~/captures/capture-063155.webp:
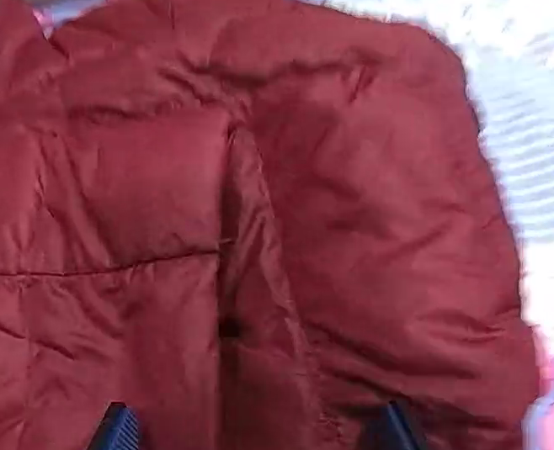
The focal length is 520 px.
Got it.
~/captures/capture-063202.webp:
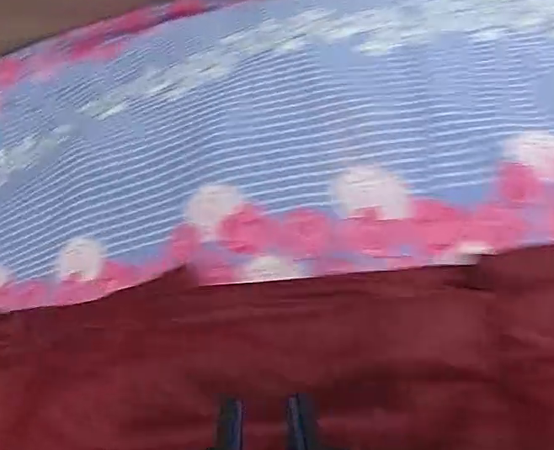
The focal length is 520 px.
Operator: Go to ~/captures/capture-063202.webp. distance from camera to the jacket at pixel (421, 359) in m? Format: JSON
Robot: {"answer_m": 0.175}
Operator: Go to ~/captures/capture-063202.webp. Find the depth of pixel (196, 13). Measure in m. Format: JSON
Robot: {"answer_m": 0.483}
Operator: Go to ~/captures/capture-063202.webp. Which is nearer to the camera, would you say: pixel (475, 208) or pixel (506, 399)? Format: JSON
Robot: {"answer": "pixel (506, 399)"}
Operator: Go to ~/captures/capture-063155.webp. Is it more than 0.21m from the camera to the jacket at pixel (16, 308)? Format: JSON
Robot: {"answer": false}
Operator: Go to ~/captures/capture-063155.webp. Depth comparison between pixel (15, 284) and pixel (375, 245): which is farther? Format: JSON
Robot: {"answer": "pixel (15, 284)"}
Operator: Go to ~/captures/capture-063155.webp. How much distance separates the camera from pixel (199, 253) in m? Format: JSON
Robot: {"answer_m": 0.145}
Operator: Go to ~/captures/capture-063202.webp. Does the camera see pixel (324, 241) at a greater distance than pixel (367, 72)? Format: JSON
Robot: {"answer": false}
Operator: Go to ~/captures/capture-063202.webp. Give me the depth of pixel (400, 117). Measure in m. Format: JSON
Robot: {"answer_m": 0.311}
